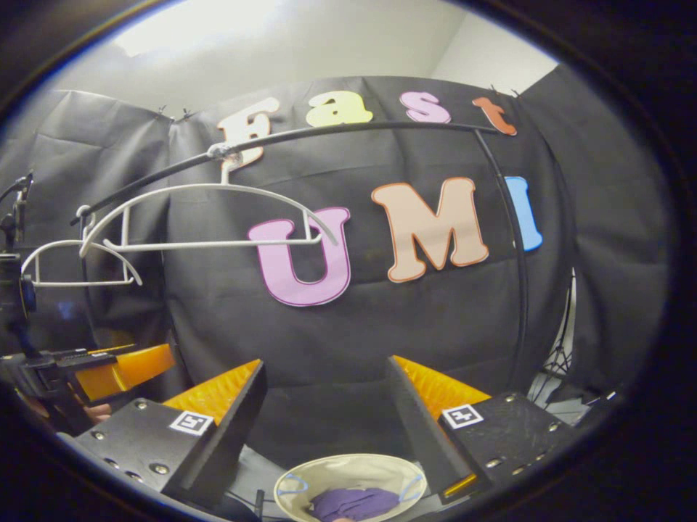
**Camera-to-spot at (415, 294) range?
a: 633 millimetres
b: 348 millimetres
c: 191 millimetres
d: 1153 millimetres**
a

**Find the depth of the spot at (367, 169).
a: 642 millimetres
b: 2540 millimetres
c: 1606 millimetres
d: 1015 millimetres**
a

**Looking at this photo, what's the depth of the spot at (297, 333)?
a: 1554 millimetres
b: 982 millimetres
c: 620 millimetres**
c

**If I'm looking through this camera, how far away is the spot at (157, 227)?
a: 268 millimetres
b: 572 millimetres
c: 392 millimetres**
b

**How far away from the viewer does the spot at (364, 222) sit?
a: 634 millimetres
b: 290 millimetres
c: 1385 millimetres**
a

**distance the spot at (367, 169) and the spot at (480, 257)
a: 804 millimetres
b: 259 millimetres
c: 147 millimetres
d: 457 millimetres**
d

